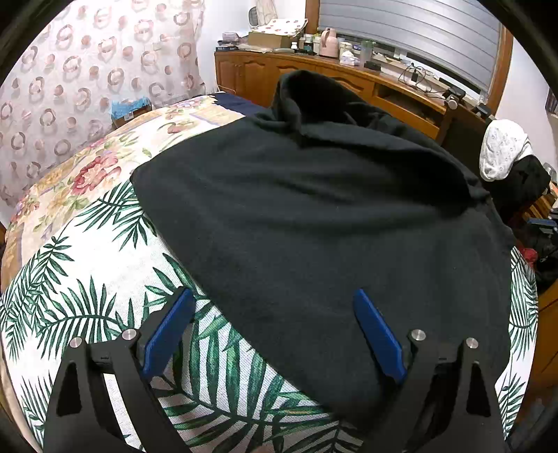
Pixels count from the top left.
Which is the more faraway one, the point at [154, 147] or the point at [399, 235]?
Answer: When the point at [154, 147] and the point at [399, 235] are compared by camera distance, the farther is the point at [154, 147].
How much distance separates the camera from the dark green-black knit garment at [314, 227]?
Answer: From the viewpoint of this photo, the dark green-black knit garment at [314, 227] is 14.0 cm away.
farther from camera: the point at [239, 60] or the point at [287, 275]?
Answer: Between the point at [239, 60] and the point at [287, 275], the greater distance from the camera belongs to the point at [239, 60].
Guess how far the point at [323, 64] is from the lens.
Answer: The distance from the camera to the point at [323, 64] is 94.1 cm.
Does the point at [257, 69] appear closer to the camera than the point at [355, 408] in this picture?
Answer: Nope.
